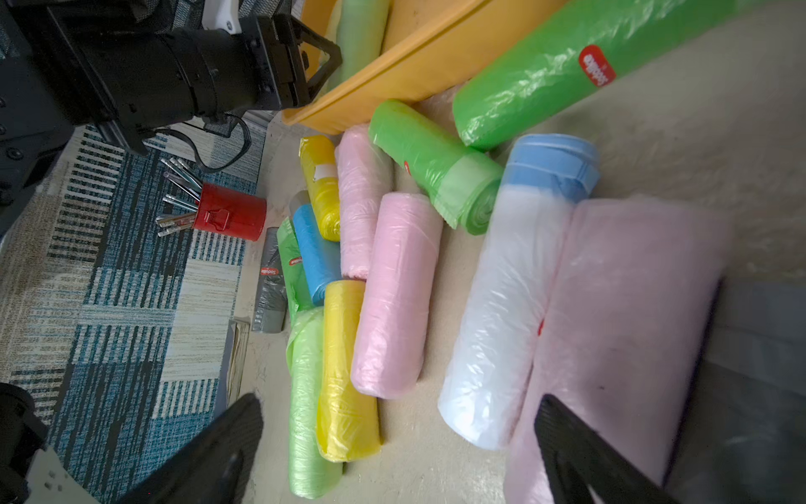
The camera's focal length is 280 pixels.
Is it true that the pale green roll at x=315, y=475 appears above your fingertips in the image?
no

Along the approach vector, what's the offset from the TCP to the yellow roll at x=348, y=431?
75 mm

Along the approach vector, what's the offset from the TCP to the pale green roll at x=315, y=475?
73 mm

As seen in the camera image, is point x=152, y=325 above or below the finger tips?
above

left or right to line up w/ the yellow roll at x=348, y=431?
left

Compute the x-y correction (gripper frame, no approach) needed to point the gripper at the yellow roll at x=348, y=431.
left 40 mm / down 128 mm

